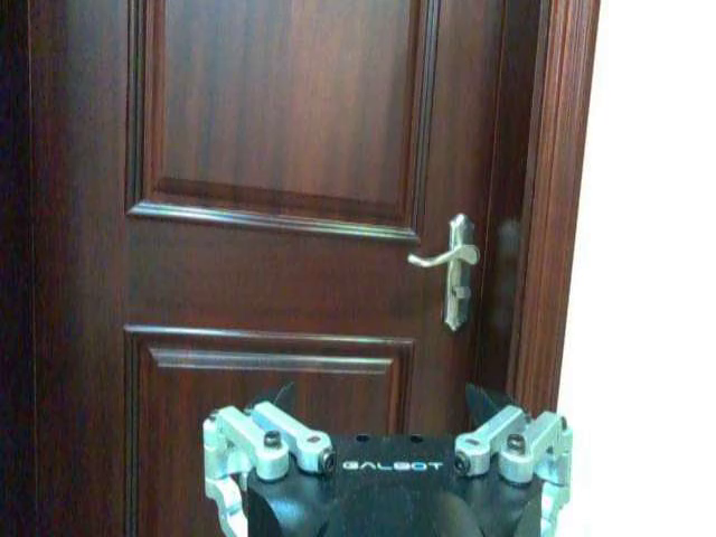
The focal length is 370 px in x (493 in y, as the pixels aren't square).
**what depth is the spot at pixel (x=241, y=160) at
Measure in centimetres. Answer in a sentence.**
Looking through the camera, the spot at pixel (x=241, y=160) is about 54.1 cm away.

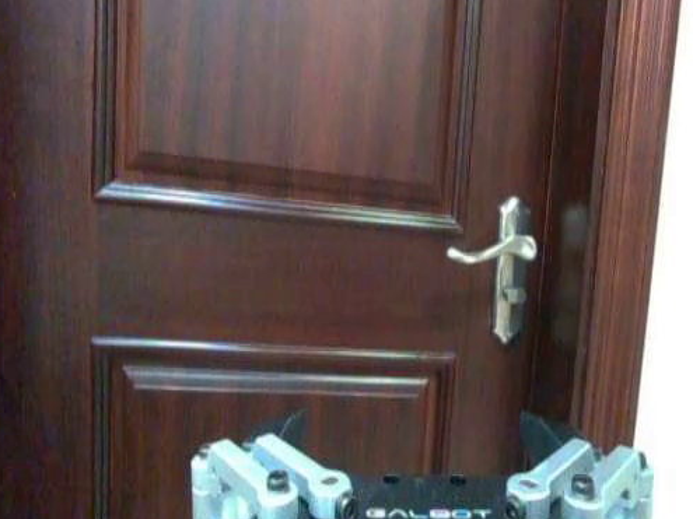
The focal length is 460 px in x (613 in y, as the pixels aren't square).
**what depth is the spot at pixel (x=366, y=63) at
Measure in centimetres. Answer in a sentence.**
Looking through the camera, the spot at pixel (x=366, y=63) is about 56.3 cm away.

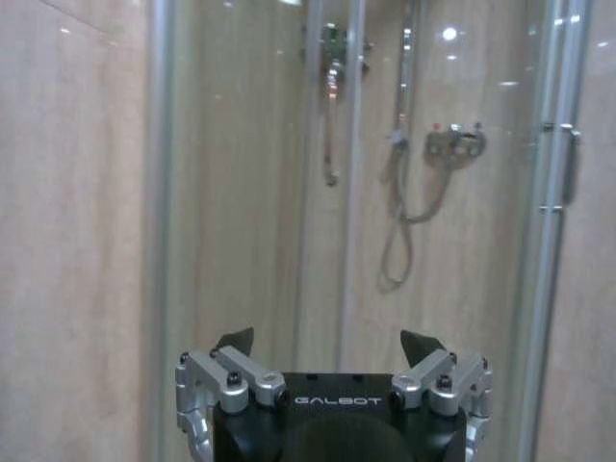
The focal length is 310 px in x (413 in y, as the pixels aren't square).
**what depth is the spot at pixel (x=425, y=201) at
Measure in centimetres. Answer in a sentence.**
Looking through the camera, the spot at pixel (x=425, y=201) is about 123.5 cm away.

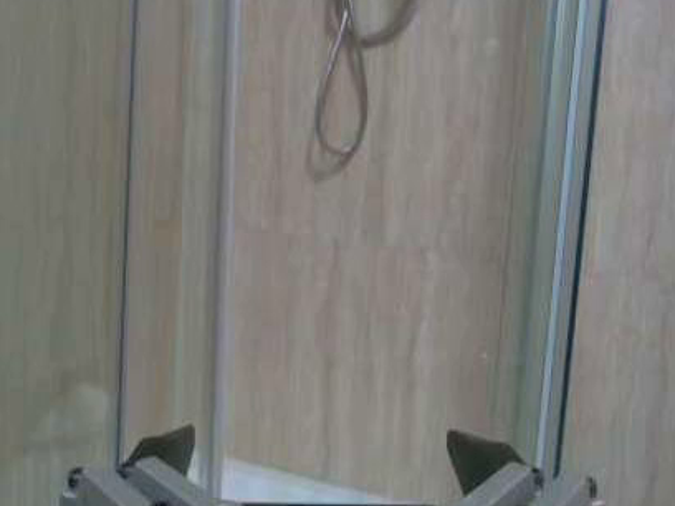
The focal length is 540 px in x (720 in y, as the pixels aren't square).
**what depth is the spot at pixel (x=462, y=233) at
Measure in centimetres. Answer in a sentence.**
Looking through the camera, the spot at pixel (x=462, y=233) is about 120.9 cm away.

